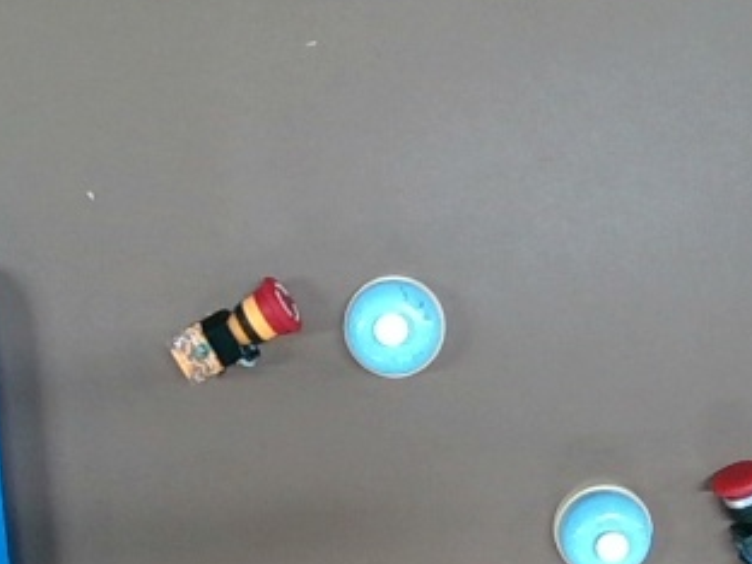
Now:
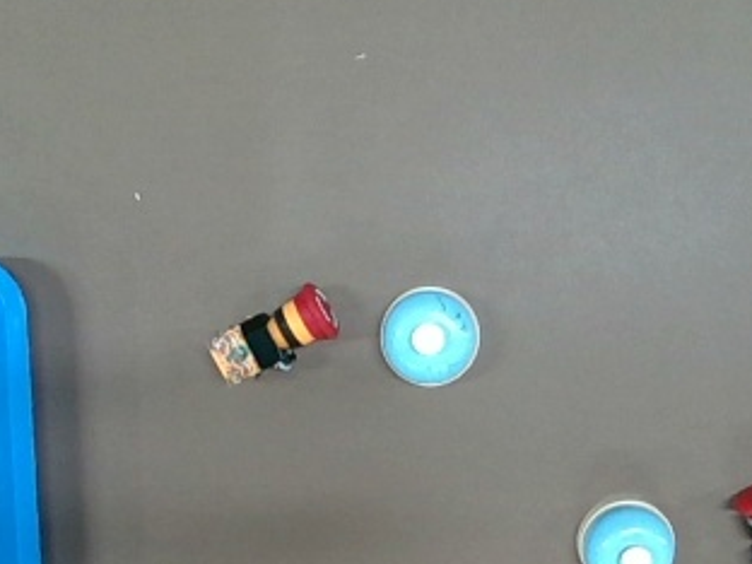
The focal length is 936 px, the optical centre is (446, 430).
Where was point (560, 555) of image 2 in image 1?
[536, 543]
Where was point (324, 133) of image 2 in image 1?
[277, 123]
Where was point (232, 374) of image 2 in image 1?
[194, 373]
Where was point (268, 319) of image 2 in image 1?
[228, 315]
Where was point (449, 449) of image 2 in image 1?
[419, 440]
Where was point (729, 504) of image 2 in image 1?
[705, 486]
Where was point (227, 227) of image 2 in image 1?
[183, 223]
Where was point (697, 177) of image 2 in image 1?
[660, 153]
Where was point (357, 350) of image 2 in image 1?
[321, 343]
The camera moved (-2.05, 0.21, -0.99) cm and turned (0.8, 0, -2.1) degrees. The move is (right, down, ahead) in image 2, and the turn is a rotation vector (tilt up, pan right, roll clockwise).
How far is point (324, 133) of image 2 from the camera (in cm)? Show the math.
Match in image 1: (277, 123)
Lens distortion: small
With the camera's turn undone = (277, 123) rotated by (-0.8, 0, 2.1) degrees = (289, 131)
Parallax in x = 289 - 324 = -35 px
Pixels from centre = 289 - 446 = -157 px
Depth = (focal length * move right - pixels from centre * move ahead) / parallax = (936 * (-2.05) - (-157) * (-0.99)) / (-35) = (-1918.8 - 155.43) / (-35) = -2074.23 / (-35) = 59.3 cm
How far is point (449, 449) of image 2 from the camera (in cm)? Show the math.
Match in image 1: (419, 440)
Lens distortion: small
With the camera's turn undone = (419, 440) rotated by (-0.8, 0, 2.1) degrees = (418, 452)
Parallax in x = 418 - 449 = -31 px
Pixels from centre = 418 - 446 = -28 px
Depth = (focal length * move right - pixels from centre * move ahead) / parallax = (936 * (-2.05) - (-28) * (-0.99)) / (-31) = (-1918.8 - 27.72) / (-31) = -1946.52 / (-31) = 62.8 cm
